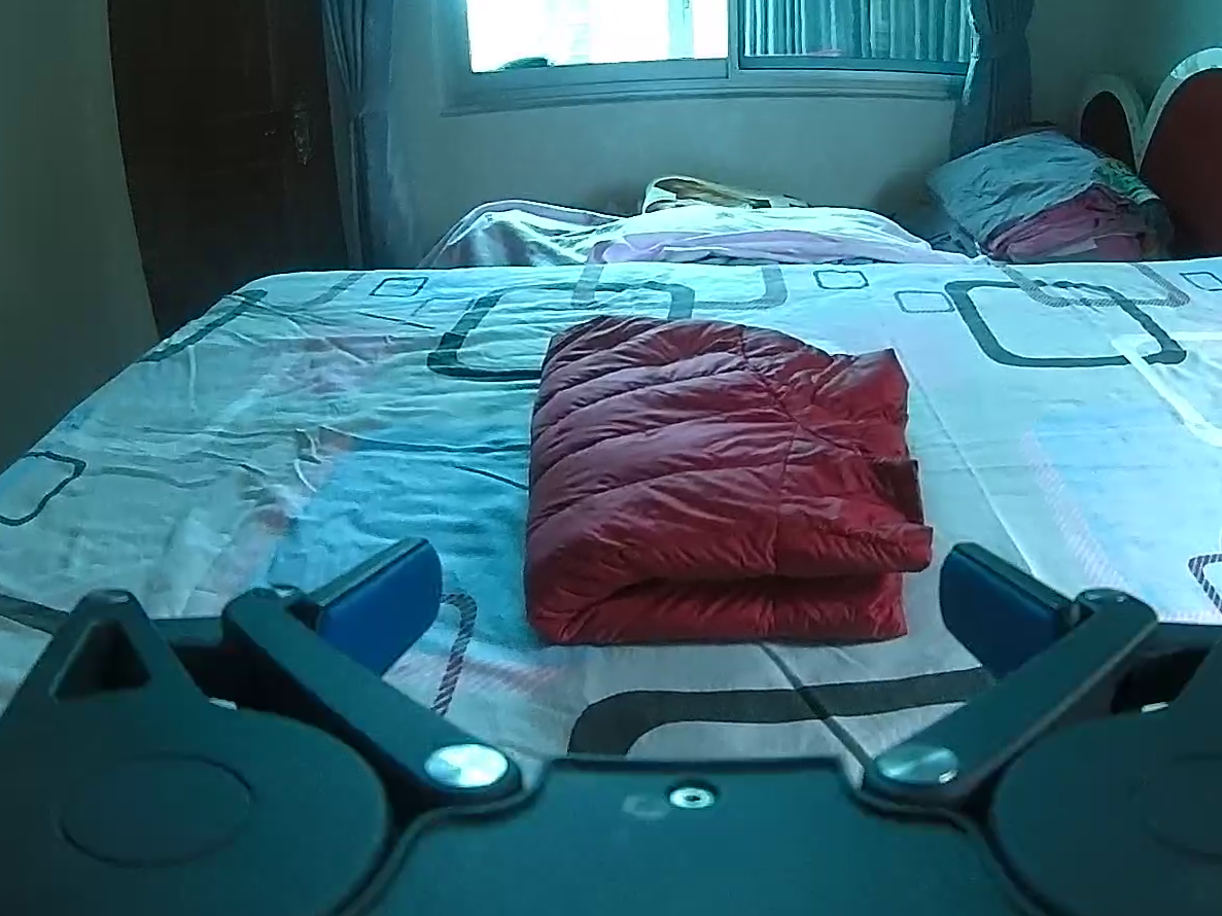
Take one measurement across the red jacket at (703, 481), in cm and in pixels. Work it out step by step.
True size ≈ 19.3 cm
Edge pixels: (529, 481), (917, 481)
Size in pixels = 917 − 529 = 388 px
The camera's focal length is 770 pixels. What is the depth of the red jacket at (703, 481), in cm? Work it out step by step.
Distance = focal length × true size / size in pixels = 770 × 19.3 / 388 = 38.3 cm
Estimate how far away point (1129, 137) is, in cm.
186.8
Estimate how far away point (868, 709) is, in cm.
28.6
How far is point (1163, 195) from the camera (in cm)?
173.6
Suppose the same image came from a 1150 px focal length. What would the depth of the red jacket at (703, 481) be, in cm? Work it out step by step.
Distance = focal length × true size / size in pixels = 1150 × 19.3 / 388 = 57.2 cm
